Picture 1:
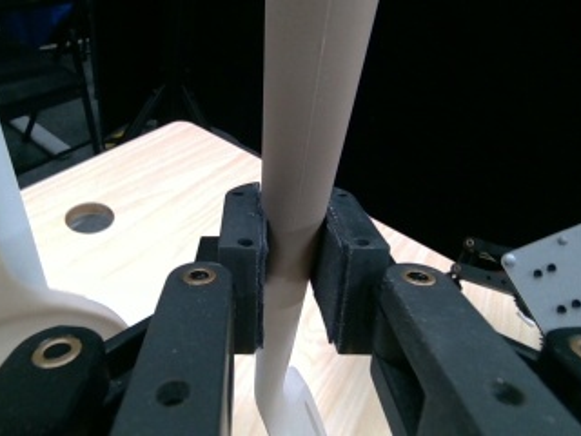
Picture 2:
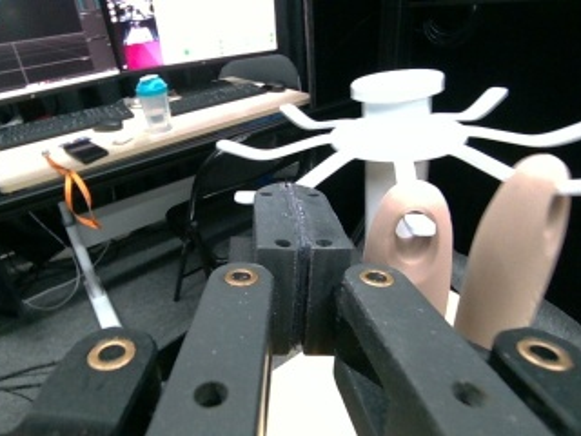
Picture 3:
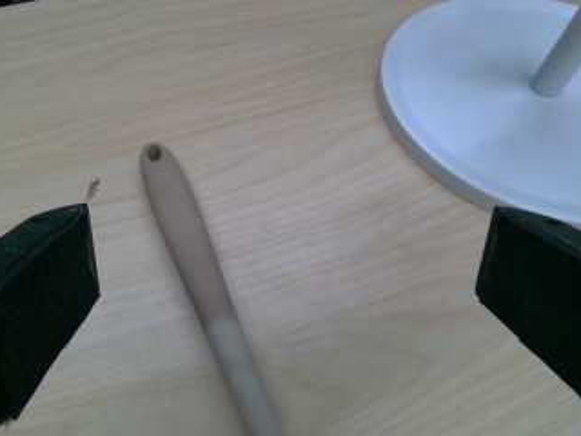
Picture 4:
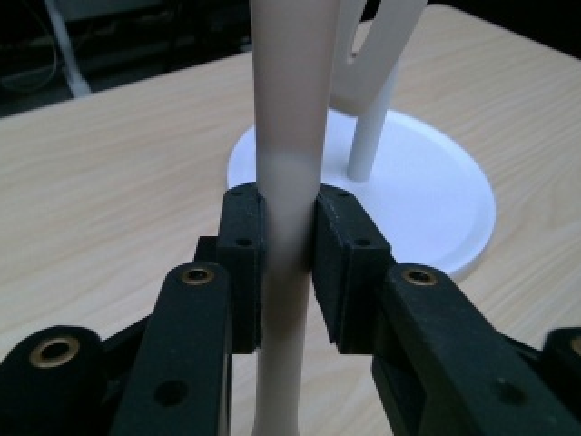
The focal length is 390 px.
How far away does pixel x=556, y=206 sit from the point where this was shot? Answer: 0.336 m
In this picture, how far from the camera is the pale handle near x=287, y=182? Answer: 0.094 m
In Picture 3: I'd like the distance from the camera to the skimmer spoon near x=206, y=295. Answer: 0.175 m
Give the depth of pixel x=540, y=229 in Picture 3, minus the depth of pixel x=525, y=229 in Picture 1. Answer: -1.139 m
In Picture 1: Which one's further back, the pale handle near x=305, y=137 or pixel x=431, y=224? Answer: pixel x=431, y=224
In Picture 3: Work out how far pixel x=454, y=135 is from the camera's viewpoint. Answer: 0.240 m
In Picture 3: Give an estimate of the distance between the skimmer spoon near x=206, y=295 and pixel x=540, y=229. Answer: 0.132 m
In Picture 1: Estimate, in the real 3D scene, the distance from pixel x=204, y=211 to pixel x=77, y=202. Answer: 0.143 m
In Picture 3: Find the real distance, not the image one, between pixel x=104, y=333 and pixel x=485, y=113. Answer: 0.249 m
